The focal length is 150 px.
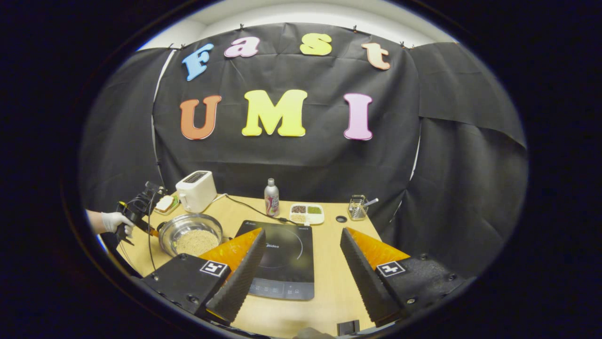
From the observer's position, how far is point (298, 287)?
0.914 feet

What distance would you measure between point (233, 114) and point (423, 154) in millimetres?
1115

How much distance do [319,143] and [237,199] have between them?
0.570 m

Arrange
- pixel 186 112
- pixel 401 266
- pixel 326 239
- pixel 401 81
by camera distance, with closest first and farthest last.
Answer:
pixel 401 266 → pixel 326 239 → pixel 401 81 → pixel 186 112

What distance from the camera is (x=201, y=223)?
18.79 inches

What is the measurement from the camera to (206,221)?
18.87 inches

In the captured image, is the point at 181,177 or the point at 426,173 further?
the point at 181,177

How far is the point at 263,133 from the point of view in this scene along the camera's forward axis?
764 millimetres

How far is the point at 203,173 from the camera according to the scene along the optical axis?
27.63 inches

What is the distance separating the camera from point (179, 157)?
2.570 ft

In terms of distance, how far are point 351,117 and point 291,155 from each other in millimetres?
392

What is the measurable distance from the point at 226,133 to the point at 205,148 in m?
0.176

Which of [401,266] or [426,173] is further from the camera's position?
[426,173]

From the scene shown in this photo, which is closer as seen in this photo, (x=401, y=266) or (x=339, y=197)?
(x=401, y=266)

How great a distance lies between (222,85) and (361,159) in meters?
0.956

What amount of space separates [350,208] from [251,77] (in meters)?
0.951

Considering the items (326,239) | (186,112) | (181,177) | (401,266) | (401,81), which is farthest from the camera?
(181,177)

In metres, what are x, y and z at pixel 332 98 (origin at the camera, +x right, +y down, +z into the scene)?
(0.161, -0.446, 0.705)

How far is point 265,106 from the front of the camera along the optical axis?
724 mm

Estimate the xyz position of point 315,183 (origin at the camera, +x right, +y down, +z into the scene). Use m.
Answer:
(0.079, 0.071, 0.859)

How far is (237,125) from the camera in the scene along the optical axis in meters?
0.746

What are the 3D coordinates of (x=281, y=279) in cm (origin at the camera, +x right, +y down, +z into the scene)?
(-5.4, 32.0, 30.4)

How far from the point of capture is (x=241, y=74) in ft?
2.146
